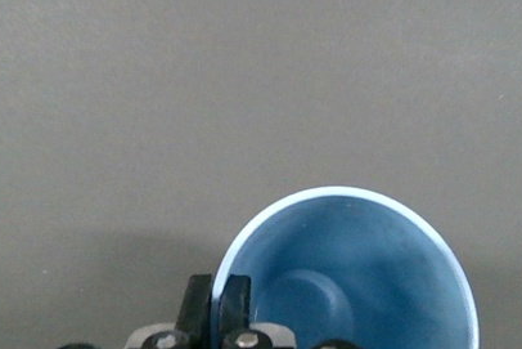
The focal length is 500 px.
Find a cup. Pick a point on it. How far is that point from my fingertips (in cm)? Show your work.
Where the fingertips would meet: at (220, 326), depth ≈ 16.4 cm
Cup: at (346, 264), depth ≈ 20.3 cm
Forward = object depth - fingertip depth = 20.3 - 16.4 = 3.9 cm
Right of the fingertips ≈ 4.9 cm
Down from the fingertips ≈ -1.1 cm
Straight-line distance = √(forward² + right² + down²) = √(3.9² + 4.9² + (-1.1)²) = 6.4 cm
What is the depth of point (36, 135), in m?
0.266
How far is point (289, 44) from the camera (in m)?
0.284
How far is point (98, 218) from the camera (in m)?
0.269
